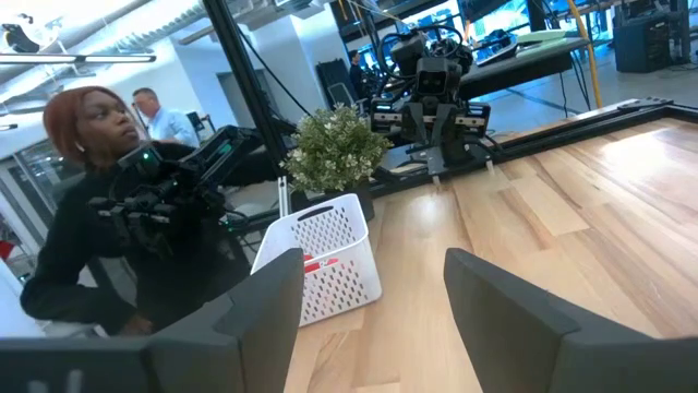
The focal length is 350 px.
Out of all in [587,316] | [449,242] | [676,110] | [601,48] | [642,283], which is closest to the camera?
[587,316]

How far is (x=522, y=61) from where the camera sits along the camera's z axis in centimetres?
100.3

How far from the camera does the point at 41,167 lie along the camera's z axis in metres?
4.394

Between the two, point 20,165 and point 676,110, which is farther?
point 20,165

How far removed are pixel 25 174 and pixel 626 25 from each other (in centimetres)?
685.4

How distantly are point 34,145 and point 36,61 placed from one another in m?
1.005

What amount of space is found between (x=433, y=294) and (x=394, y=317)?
0.173ft

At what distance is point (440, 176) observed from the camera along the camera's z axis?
0.725 metres

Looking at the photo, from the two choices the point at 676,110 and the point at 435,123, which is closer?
the point at 435,123

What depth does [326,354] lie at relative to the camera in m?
0.371

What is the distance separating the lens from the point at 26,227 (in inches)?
173.61

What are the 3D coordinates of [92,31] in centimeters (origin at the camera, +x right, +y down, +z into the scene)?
(-309.2, -203.1, 426.2)

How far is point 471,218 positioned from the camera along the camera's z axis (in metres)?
0.537

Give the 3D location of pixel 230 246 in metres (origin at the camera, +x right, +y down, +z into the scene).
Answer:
(-0.277, 0.114, 0.845)

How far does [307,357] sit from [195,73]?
5.505 m

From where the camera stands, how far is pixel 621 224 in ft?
1.313

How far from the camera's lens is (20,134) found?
4.309 metres
